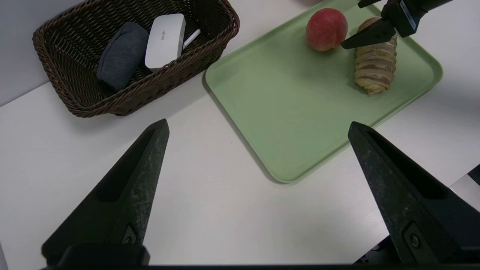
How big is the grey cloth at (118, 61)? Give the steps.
Real size ≈ 12.2 cm
Endpoints: (104, 81), (143, 28)
Apparent size = sqrt((143 - 104)^2 + (81 - 28)^2) = 66 px
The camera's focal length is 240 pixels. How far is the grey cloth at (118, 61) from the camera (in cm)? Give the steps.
Distance from the camera = focal length * real size / apparent size = 240 * 12.2 / 66 = 44.4 cm
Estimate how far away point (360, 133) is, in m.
0.110
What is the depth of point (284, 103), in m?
0.442
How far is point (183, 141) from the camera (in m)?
0.431
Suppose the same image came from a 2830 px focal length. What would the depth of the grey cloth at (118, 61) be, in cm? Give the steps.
Distance from the camera = focal length * real size / apparent size = 2830 * 12.2 / 66 = 523.1 cm
